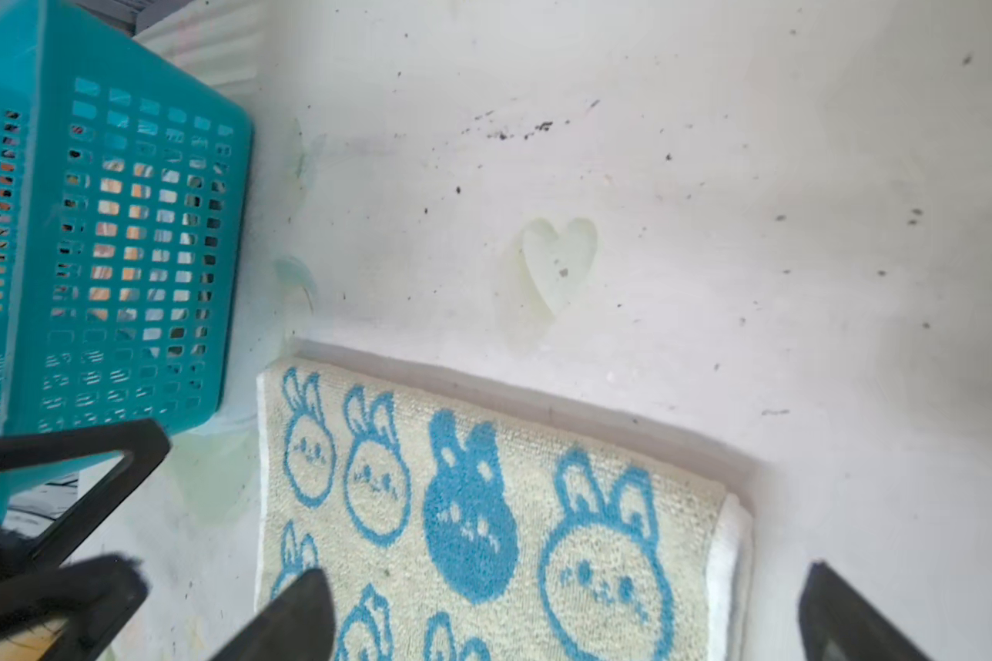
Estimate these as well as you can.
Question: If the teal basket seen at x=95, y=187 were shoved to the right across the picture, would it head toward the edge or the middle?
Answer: the middle

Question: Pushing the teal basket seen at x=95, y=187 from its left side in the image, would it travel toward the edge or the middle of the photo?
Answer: the middle

